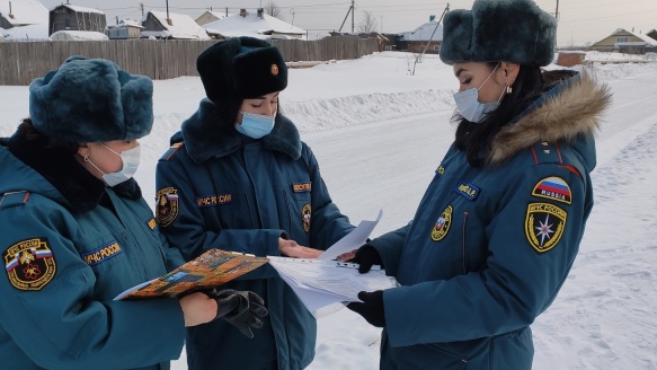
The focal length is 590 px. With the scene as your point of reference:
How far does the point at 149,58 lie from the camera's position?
75.5ft

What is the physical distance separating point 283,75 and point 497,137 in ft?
3.23

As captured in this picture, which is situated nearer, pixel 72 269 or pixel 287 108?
pixel 72 269

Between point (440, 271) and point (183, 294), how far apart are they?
0.82 m

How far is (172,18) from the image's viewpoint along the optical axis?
184ft

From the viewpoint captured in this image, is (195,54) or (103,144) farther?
(195,54)

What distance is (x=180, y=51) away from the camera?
24.0m

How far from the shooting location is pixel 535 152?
177 cm

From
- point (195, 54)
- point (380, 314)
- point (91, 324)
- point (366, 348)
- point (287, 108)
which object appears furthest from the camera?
point (195, 54)

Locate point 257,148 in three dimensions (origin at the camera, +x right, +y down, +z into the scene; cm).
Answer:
(-30, -15, 250)

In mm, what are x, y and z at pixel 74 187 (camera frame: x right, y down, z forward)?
(-723, 8, 1681)

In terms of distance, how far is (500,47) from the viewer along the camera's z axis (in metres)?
1.90

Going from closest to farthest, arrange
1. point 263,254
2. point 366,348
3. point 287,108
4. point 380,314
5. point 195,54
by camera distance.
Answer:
point 380,314, point 263,254, point 366,348, point 287,108, point 195,54

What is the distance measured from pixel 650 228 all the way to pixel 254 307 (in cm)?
591

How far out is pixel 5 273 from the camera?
58.8 inches

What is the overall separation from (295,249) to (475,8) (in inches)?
43.6

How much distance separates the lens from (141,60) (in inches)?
897

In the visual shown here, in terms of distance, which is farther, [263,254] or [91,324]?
[263,254]

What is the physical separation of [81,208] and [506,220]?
123cm

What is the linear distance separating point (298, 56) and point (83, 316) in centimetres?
3155

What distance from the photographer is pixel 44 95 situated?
1.65 m

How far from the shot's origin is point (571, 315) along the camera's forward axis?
4514mm

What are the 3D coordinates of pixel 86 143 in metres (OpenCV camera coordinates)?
(-0.72, -0.12, 1.76)
